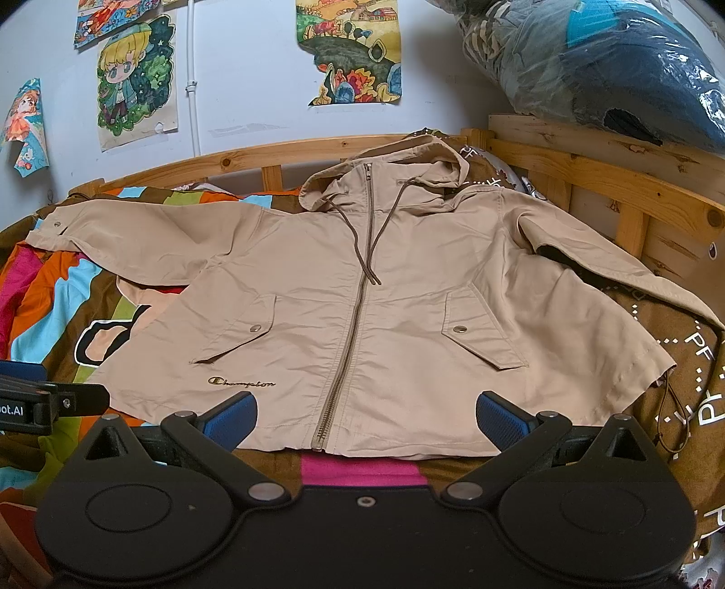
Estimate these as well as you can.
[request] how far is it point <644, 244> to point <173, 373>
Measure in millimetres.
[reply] I'd say 642 millimetres.
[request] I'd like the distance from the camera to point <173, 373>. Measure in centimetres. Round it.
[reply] That's 32 centimetres.
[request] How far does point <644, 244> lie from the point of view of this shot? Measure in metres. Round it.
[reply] The camera is 0.37 metres from point <644, 244>.
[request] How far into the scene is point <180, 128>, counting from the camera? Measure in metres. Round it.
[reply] About 0.68 metres from the camera.
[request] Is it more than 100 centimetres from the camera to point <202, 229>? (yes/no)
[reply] no
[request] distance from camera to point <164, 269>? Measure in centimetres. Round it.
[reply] I'd estimate 51 centimetres.
